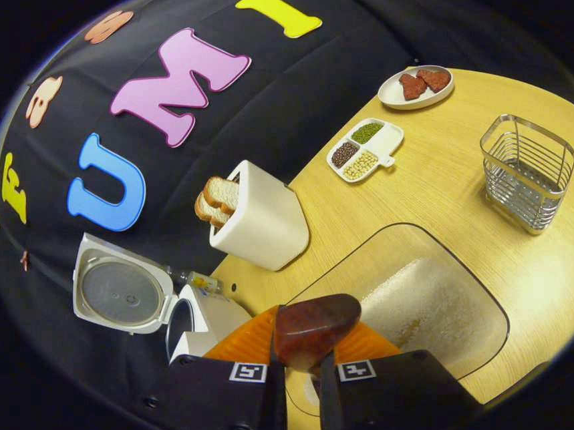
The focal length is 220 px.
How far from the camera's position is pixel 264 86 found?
50.6 cm

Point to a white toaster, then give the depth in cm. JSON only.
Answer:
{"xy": [264, 224], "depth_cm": 35.4}

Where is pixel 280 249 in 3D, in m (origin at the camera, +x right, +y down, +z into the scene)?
(-0.012, 0.073, 0.396)

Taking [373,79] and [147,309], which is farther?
[373,79]

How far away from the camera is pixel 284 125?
0.58 metres

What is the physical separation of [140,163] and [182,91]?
0.27 meters

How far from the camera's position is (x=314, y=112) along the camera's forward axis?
0.58 meters

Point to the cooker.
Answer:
(198,321)

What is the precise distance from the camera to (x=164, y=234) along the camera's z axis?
643mm

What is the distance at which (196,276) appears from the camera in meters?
0.53

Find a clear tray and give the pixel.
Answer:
(465,330)

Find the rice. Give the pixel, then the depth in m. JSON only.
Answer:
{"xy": [432, 308], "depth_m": 0.177}

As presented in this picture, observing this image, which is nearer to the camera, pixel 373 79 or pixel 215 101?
pixel 215 101

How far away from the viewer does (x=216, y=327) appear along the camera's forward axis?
25.5 centimetres

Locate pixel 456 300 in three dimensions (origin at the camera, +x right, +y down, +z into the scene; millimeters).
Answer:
(181, 107, 159)

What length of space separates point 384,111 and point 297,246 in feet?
1.32

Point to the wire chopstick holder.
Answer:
[528,171]

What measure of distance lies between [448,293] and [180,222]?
0.71 metres

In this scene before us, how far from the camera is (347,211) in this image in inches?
14.84

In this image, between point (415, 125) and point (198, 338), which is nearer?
point (198, 338)

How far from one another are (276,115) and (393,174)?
40.5 cm

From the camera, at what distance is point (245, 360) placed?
74 mm
